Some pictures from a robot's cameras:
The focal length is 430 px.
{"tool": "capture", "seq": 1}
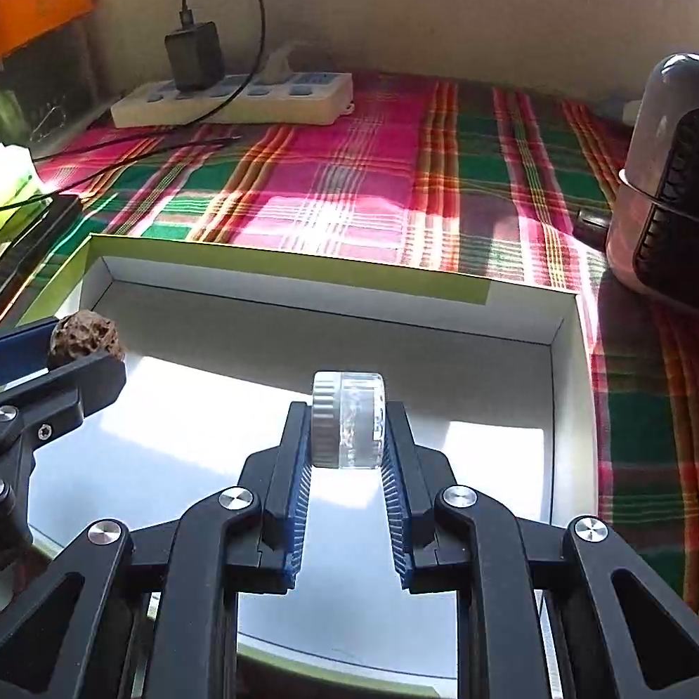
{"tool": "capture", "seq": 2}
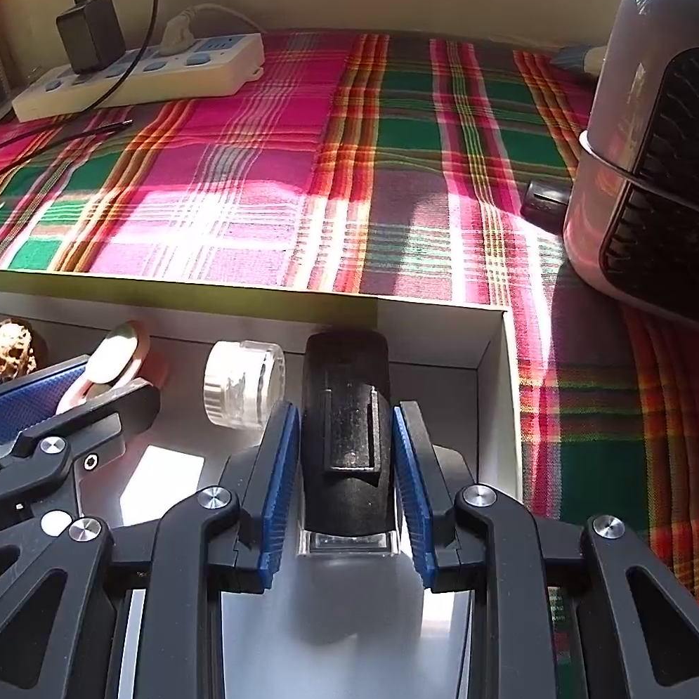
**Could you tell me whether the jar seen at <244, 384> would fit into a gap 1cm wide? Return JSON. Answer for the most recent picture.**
{"value": false}

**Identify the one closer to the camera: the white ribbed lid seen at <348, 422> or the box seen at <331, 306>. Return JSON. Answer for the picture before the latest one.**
{"value": "white ribbed lid"}

